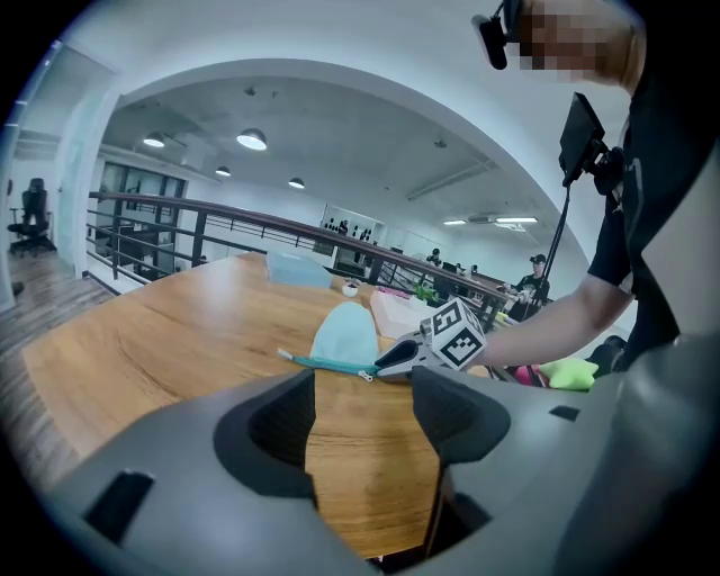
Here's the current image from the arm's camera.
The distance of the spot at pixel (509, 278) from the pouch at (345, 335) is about 5.83 metres.
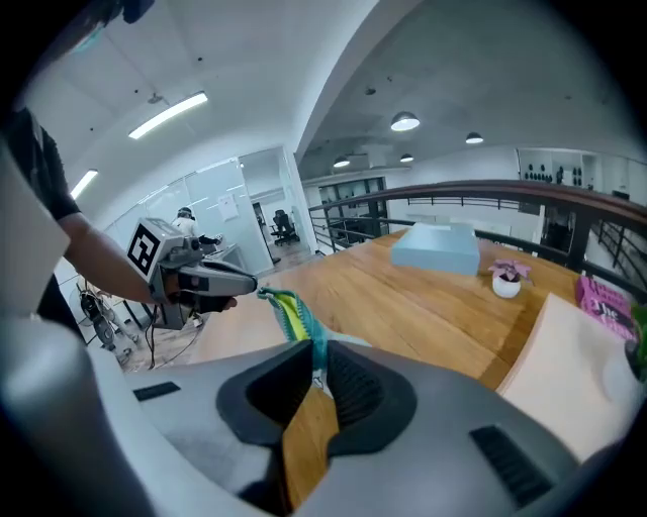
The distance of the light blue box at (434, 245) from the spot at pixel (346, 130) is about 5.21 metres.
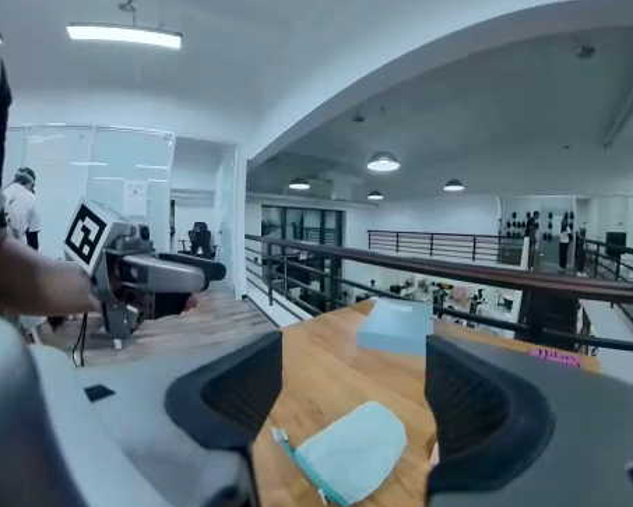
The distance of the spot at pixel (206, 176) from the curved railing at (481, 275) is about 5.64 metres.
